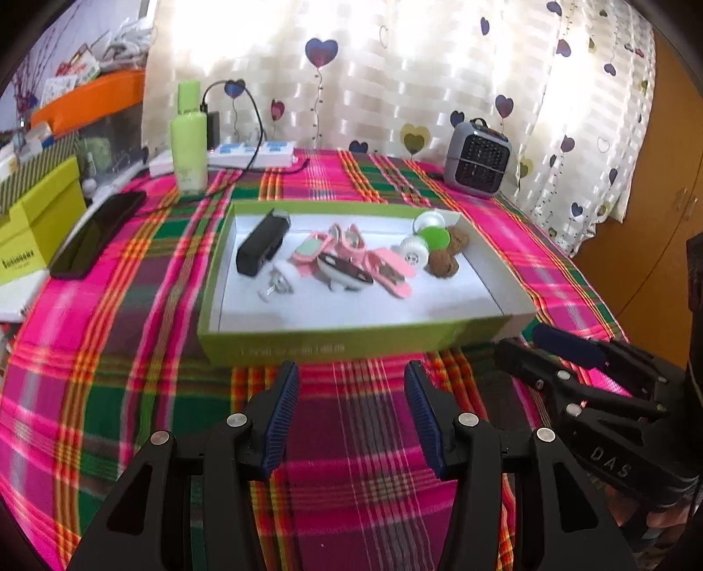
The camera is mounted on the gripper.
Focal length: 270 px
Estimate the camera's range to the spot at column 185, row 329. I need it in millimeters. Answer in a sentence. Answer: From where the picture was taken, the spot at column 185, row 329 is about 161 mm away.
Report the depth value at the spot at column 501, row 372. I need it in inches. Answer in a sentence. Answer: Seen from the camera, the spot at column 501, row 372 lies at a depth of 7.0 in.
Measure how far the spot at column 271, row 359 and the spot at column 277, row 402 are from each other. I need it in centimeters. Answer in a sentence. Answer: The Euclidean distance from the spot at column 271, row 359 to the spot at column 277, row 402 measures 6.5 cm.
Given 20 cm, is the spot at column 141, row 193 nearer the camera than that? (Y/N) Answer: N
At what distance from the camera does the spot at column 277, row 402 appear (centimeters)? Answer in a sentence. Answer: The spot at column 277, row 402 sits 8.8 cm from the camera.
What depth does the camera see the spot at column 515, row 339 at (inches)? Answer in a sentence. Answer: The range from the camera to the spot at column 515, row 339 is 8.0 in.
